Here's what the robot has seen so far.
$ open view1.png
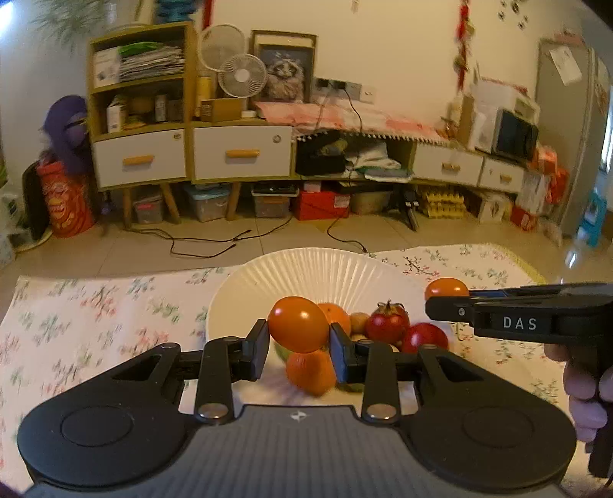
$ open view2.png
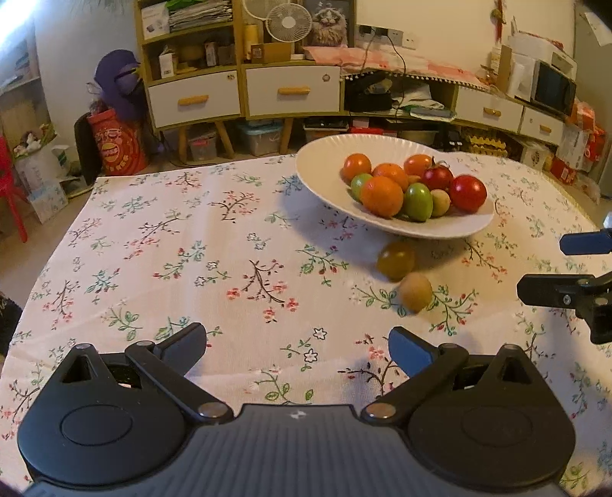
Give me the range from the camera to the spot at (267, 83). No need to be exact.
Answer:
~909 millimetres.
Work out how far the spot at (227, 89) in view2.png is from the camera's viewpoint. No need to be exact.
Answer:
~904 millimetres.
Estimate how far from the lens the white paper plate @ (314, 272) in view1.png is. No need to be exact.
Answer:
~295 millimetres.
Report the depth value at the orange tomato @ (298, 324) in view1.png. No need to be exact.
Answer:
~139 millimetres.
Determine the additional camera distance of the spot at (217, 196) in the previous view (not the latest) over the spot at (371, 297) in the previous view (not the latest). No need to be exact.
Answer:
~776 millimetres.
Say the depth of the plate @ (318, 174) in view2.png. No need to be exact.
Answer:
~272 millimetres.
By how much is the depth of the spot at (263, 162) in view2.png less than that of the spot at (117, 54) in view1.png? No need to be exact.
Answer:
275 millimetres.
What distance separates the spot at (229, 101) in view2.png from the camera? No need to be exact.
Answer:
~942 millimetres.
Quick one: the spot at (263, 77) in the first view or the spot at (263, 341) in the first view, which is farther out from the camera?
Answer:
The spot at (263, 77) in the first view.
